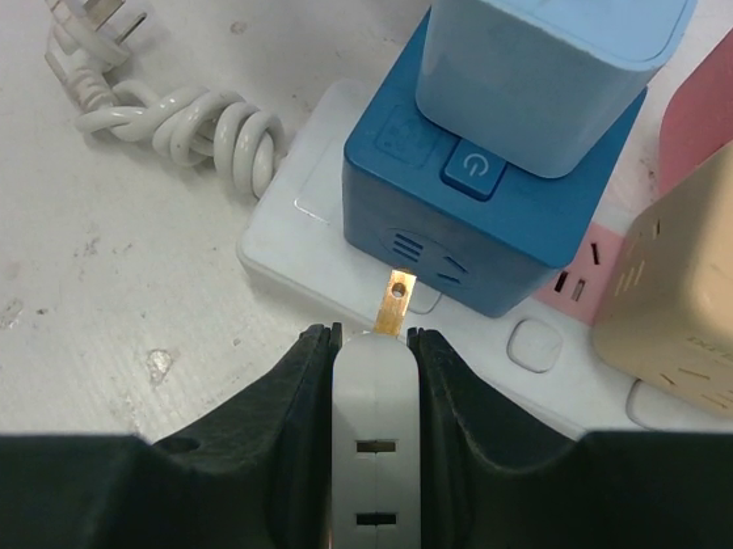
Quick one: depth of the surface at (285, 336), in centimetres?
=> 21.0 cm
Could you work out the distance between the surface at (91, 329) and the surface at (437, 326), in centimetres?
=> 12.6 cm
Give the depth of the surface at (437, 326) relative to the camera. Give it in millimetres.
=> 182 mm
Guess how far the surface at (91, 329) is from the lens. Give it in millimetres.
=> 210 mm
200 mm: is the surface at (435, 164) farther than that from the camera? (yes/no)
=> no
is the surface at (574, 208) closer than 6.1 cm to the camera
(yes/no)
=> no
